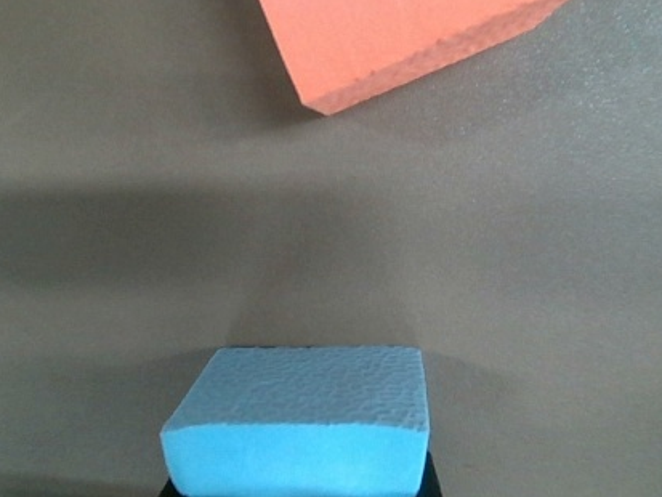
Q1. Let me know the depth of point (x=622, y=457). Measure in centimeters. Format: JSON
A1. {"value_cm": 18.3}

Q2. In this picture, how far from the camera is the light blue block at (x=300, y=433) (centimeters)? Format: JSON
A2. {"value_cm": 12.8}

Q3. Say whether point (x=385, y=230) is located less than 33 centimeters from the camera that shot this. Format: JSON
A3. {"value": true}

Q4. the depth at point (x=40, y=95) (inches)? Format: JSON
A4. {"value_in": 7.2}

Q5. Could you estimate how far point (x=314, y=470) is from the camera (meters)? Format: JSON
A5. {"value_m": 0.129}

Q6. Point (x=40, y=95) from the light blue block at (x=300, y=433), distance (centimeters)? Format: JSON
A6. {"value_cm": 12.6}

